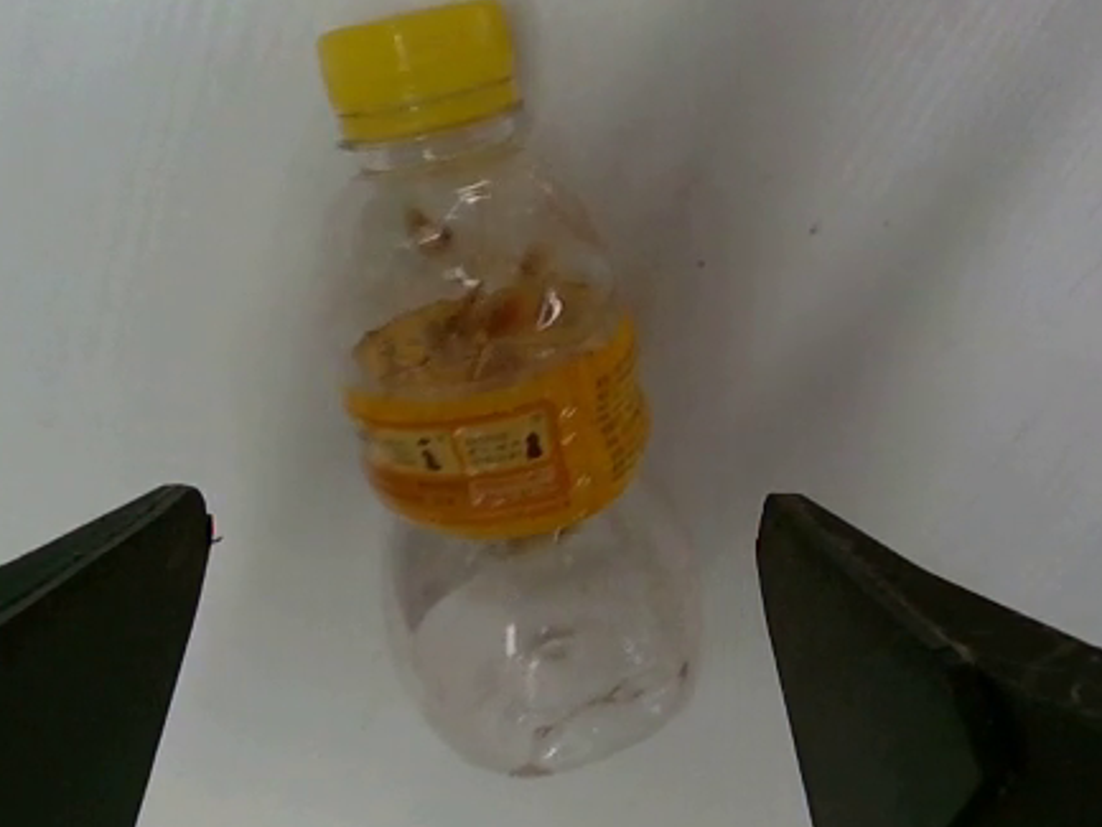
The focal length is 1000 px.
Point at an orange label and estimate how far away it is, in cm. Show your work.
Position in the image: (528, 456)
Edge pixels: (373, 482), (648, 408)
Span in the image = √((648 − 373)² + (482 − 408)²) = 285 px
True span ≈ 5.3 cm
Depth = focal length × true span ÷ span in the image = 1000 × 5.3 ÷ 285 = 18.6 cm
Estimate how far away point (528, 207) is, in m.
0.190
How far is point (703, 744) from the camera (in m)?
0.282
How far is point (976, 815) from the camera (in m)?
0.078
